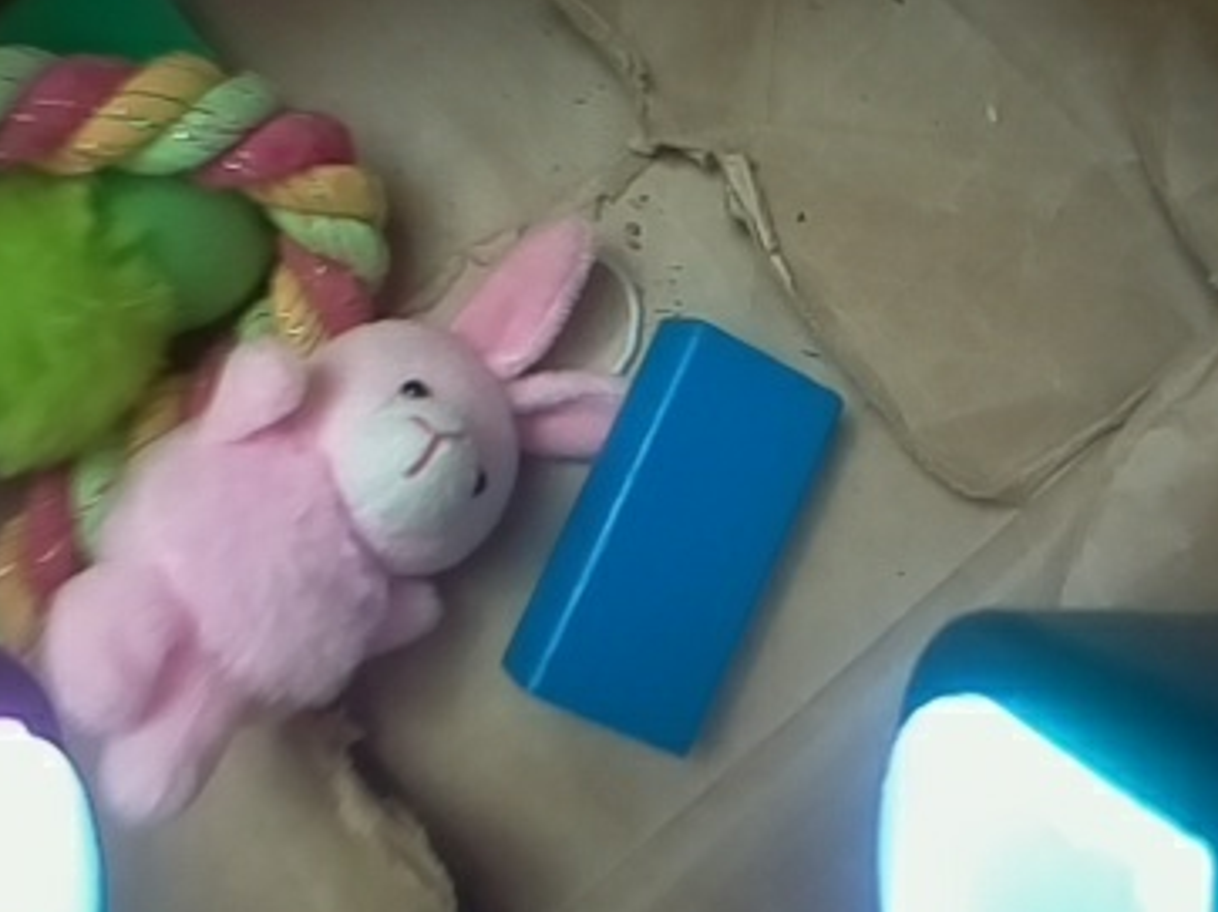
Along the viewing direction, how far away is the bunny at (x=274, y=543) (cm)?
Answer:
15.4 cm.
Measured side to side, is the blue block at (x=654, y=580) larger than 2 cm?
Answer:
Yes.
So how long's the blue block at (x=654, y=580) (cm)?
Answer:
6.2 cm.
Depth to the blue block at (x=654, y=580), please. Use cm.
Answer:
17.2 cm.
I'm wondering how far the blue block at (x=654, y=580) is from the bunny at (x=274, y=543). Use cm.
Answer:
6.0 cm.
